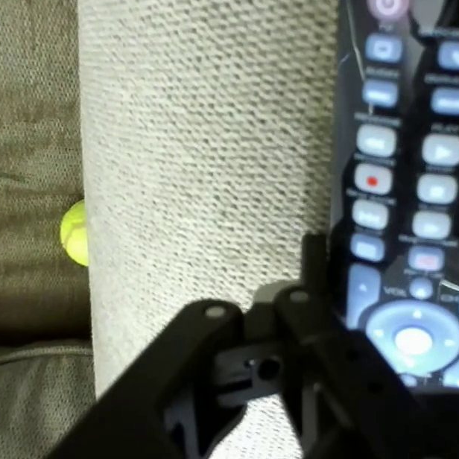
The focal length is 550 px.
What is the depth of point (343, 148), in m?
0.12
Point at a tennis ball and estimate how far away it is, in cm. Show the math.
Location: (74, 219)
Edge pixels: (71, 207), (75, 260)
Size in the image = √((75 − 71)² + (260 − 207)²) = 53 px
Actual size ≈ 4.8 cm
Distance from the camera = focal length × actual size / size in the image = 550 × 4.8 / 53 = 49.8 cm
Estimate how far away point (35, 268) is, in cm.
52.6
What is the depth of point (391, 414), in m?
0.08
